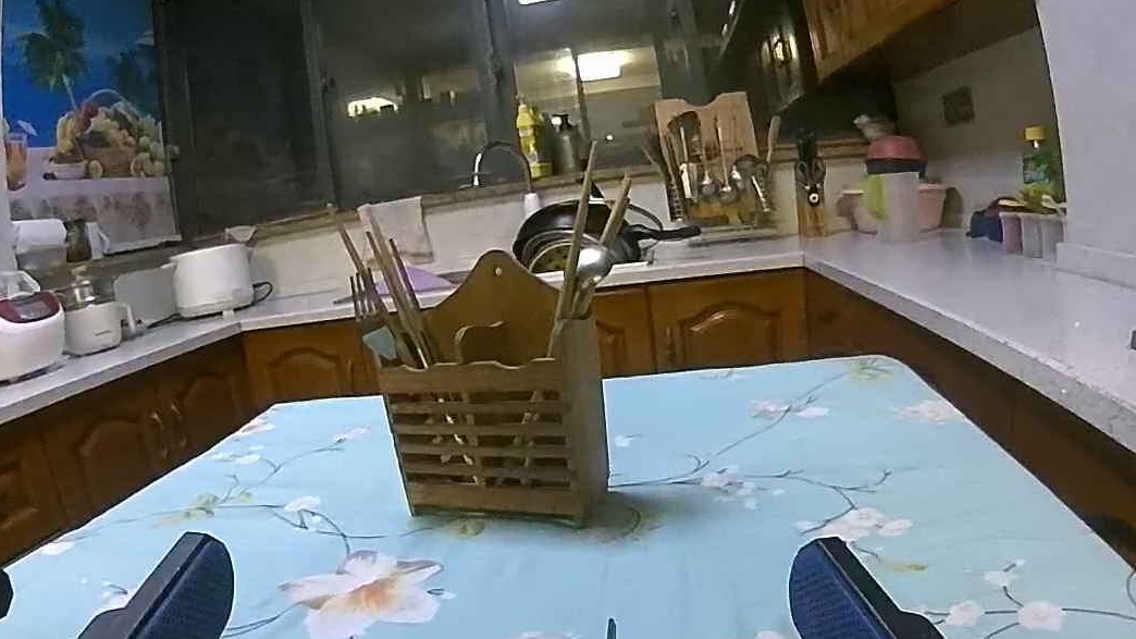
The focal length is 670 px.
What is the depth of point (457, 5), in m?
2.10
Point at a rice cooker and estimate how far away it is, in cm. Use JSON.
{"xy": [211, 278], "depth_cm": 190.2}
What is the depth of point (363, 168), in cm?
227.5
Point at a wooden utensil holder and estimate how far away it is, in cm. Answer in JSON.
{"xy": [514, 440], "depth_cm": 44.4}
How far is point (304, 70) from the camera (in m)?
2.25
